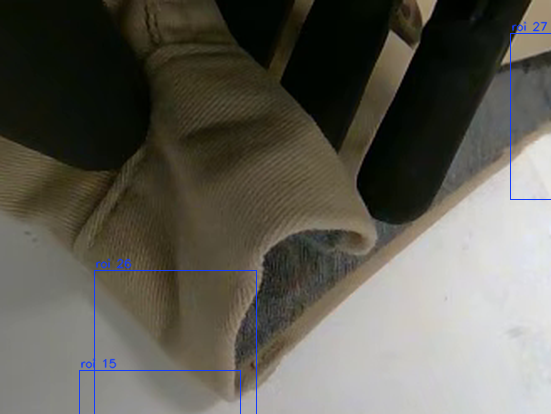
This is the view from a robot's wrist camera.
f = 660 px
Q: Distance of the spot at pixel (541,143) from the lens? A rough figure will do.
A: Estimated at 24 cm.
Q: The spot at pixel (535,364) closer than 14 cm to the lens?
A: No.
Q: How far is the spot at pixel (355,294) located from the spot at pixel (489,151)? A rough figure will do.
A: Estimated: 8 cm.
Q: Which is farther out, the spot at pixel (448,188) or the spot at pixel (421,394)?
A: That's the spot at pixel (448,188).
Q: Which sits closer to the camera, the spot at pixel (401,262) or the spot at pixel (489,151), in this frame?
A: Looks like the spot at pixel (401,262).
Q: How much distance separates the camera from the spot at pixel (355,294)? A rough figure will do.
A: It's roughly 16 cm from the lens.
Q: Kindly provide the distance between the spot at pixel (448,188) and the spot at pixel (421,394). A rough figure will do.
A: My estimate is 6 cm.
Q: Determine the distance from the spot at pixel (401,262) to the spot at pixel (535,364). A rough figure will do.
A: About 5 cm.
